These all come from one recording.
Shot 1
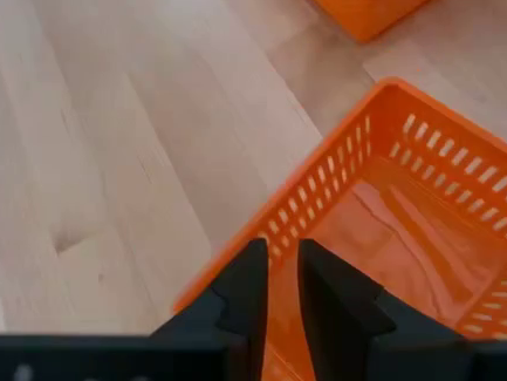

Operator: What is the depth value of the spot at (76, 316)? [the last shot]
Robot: Around 23.1 centimeters
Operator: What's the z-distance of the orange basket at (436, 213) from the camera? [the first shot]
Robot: Around 20.8 centimeters
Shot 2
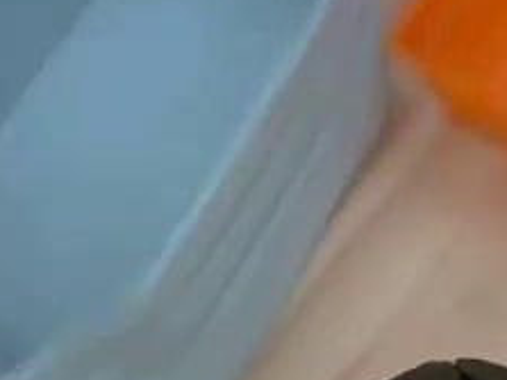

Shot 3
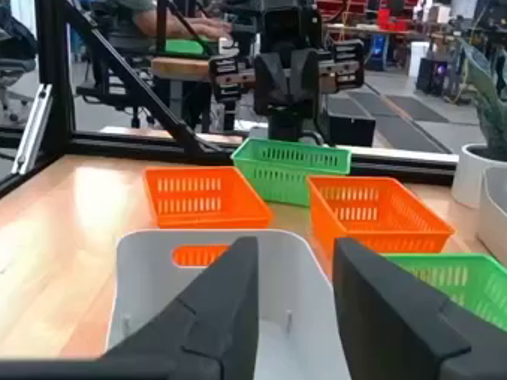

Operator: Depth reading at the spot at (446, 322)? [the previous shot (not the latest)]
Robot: Around 30.8 centimeters
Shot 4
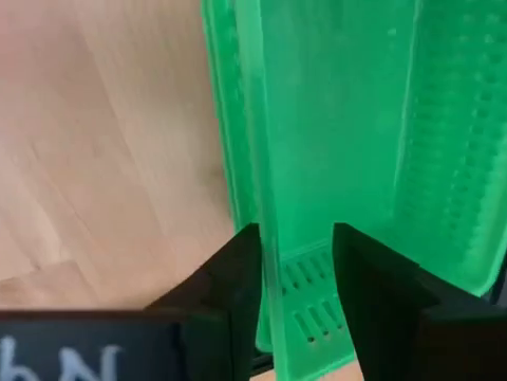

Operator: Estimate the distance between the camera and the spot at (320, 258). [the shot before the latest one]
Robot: Around 51.4 centimeters
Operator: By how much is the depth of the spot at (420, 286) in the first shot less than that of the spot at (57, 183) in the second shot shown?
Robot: 18.9 centimeters
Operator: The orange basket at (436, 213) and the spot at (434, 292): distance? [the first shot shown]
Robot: Around 4.2 centimeters
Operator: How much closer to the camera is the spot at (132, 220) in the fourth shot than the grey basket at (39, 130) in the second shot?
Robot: 21.6 centimeters
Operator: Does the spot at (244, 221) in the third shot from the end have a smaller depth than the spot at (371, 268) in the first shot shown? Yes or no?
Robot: No
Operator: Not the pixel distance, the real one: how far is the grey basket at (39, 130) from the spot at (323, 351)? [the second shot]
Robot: Around 18.9 centimeters
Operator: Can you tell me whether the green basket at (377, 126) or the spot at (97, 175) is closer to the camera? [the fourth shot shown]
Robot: The spot at (97, 175)
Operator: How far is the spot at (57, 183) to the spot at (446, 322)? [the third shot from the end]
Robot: Around 20.2 centimeters
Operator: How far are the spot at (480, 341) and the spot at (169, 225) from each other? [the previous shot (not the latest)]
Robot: Around 47.3 centimeters
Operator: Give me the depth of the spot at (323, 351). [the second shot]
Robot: Around 31.7 centimeters
